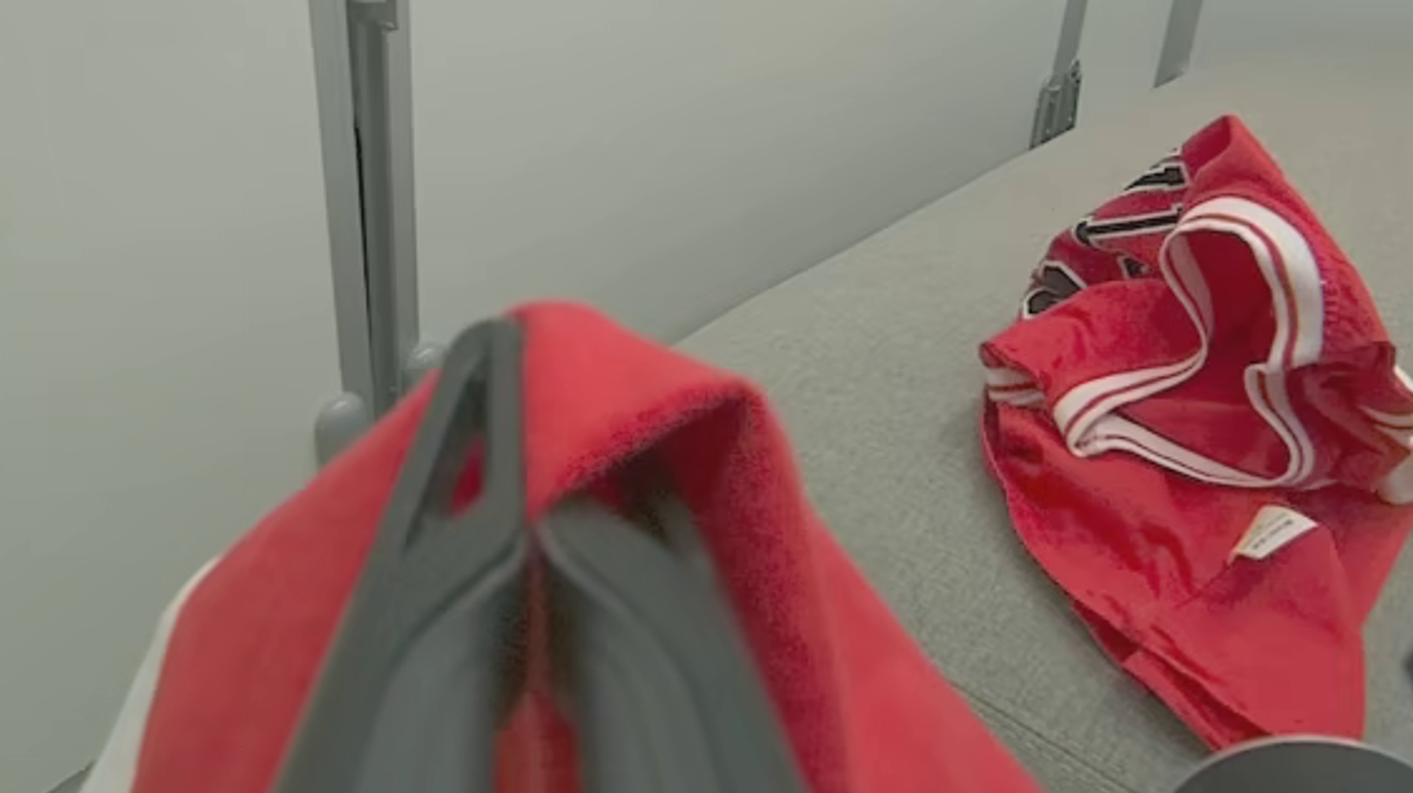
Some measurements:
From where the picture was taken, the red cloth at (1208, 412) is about 46.8 cm away.
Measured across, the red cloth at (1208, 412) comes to 13.8 cm.
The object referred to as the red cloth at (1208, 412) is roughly 20.7 cm long.
